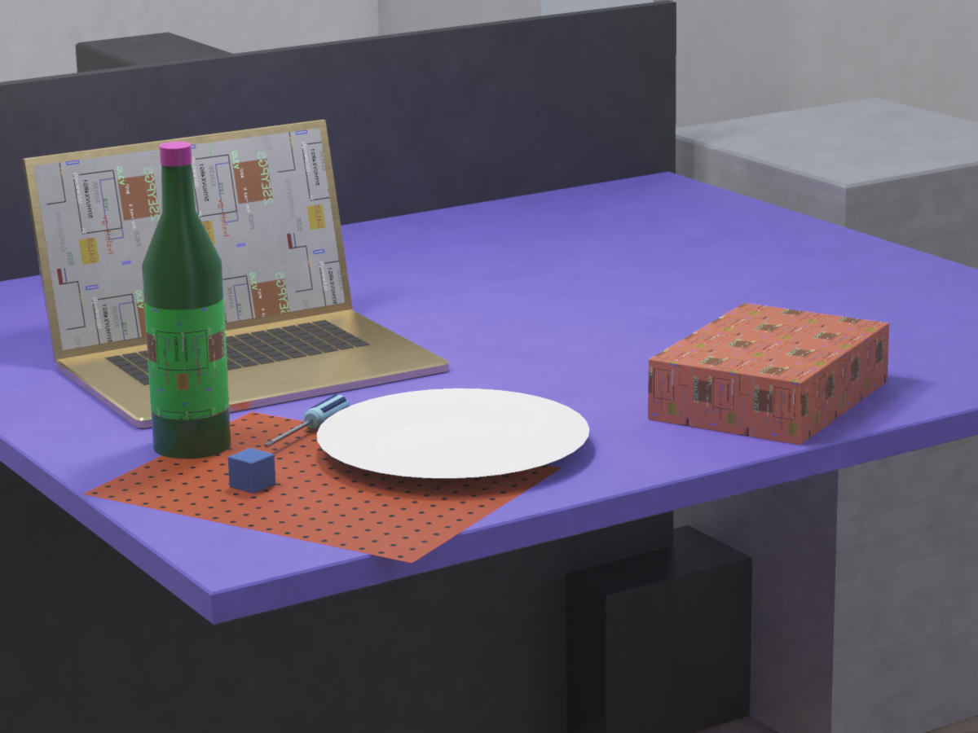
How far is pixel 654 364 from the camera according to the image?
2.453m

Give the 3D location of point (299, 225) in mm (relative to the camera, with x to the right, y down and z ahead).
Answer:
(-214, -160, 2795)

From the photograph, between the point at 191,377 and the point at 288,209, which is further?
the point at 288,209

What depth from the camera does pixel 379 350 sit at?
267.3 cm

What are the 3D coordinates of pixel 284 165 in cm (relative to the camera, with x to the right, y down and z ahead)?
(-23.1, -22.6, 278.5)

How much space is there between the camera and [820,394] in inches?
95.27

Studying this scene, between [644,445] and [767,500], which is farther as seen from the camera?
[767,500]

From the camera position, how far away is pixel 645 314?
2.828 m

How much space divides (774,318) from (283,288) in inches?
22.41

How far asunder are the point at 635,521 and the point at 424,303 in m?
0.858

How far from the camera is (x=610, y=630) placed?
3528 mm

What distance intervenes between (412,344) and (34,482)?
48.2 cm

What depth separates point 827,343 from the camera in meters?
2.494

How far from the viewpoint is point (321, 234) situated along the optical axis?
280.8cm

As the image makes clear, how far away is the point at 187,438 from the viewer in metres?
2.380

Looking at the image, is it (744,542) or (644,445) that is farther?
(744,542)

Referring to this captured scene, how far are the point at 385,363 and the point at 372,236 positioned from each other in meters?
0.584
